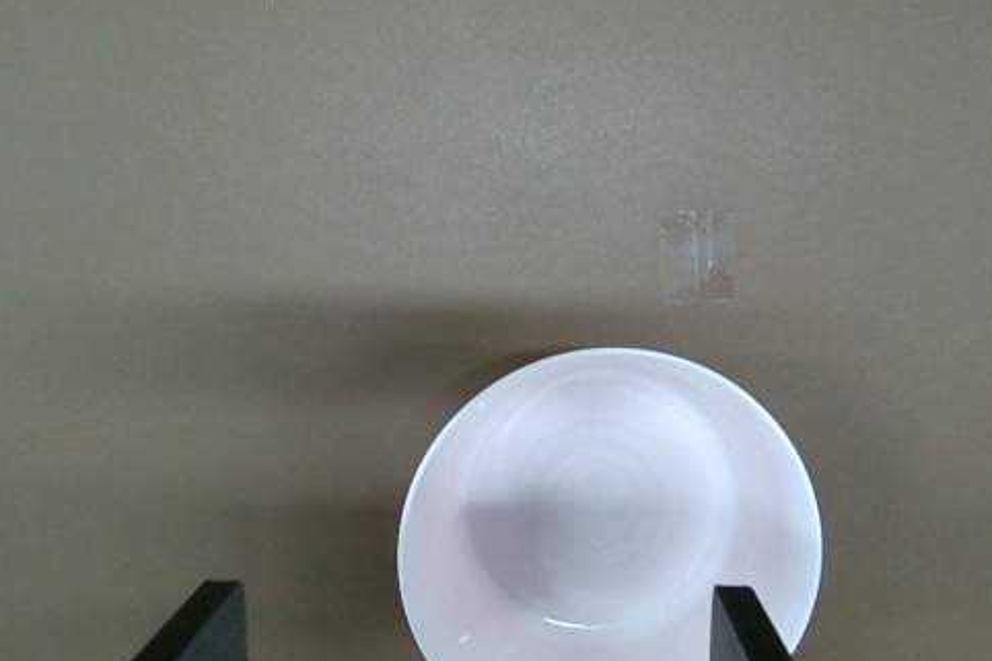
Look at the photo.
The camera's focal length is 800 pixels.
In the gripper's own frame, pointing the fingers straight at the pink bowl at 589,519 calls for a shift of 0.030 meters to the right and 0.021 meters down.
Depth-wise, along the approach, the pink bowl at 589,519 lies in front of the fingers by 0.101 meters.
